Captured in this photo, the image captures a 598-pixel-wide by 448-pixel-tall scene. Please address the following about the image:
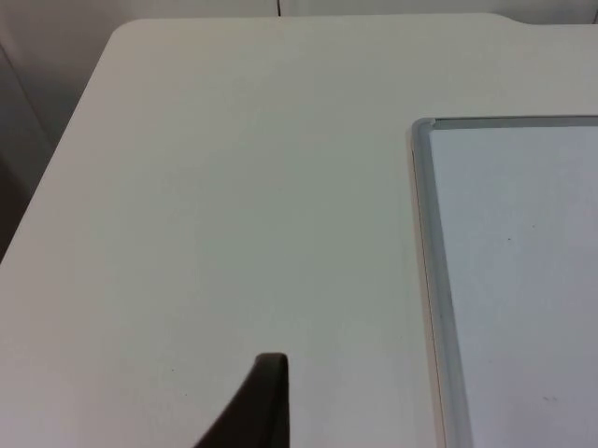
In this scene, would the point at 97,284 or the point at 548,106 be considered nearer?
the point at 97,284

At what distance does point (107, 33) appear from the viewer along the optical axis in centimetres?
78.0

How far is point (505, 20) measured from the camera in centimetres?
72.7

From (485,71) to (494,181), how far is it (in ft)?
0.593

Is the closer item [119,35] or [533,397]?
[533,397]

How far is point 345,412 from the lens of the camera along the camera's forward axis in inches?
15.77

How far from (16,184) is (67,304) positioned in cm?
64.4

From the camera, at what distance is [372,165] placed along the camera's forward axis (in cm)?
56.4

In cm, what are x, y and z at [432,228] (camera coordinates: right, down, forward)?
(11.4, -0.5, 50.7)

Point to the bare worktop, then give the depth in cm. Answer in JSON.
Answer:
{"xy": [234, 186], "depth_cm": 55.1}

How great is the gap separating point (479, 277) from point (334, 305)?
0.399 ft

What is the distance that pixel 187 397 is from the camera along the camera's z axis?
411mm

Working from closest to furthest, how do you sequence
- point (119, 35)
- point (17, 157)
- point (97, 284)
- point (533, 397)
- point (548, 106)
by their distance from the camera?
point (533, 397), point (97, 284), point (548, 106), point (119, 35), point (17, 157)

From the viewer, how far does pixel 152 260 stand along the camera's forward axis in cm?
49.4

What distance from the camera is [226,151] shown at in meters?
0.584

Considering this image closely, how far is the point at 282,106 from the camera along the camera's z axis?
24.81 inches

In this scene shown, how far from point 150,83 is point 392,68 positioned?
0.281 metres

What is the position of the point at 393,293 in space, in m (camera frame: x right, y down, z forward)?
(0.074, 0.048, 0.464)
